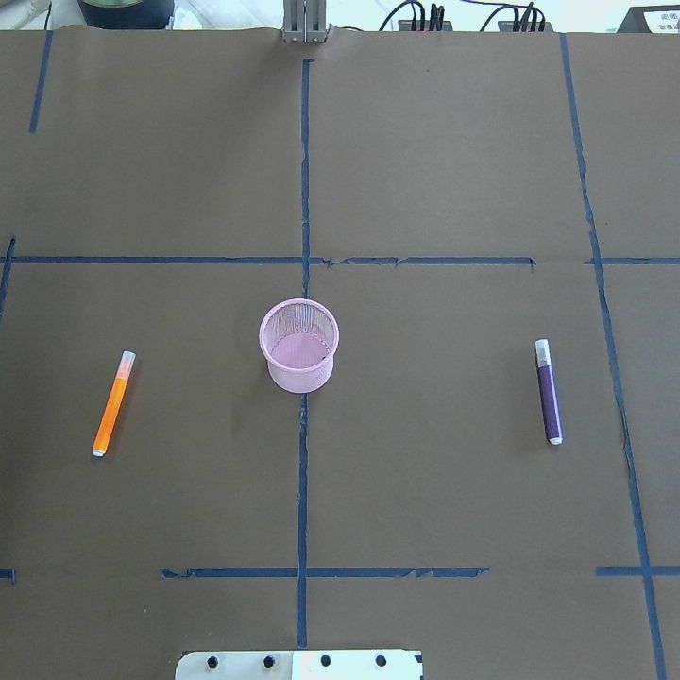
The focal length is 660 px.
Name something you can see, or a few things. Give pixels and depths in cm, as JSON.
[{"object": "aluminium frame post", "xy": [304, 21], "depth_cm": 99.0}, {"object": "purple highlighter pen", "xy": [550, 401], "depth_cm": 82.4}, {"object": "blue pot with lid", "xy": [111, 14], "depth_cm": 109.9}]
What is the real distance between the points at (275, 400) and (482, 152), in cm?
48.0
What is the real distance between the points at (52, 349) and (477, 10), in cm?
94.4
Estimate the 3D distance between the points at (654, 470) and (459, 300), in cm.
31.4
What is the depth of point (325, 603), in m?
0.744
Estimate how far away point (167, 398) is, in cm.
82.8
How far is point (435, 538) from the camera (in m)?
0.768
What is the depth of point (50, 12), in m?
1.187
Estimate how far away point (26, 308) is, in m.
0.867
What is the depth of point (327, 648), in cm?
72.1
